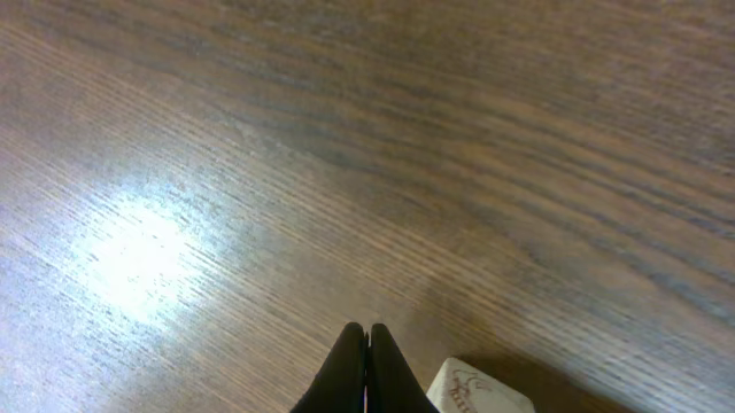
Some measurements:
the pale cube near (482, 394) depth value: 10.9 cm
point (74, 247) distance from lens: 16.9 cm
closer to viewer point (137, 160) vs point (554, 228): Point (554, 228)
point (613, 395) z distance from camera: 11.1 cm
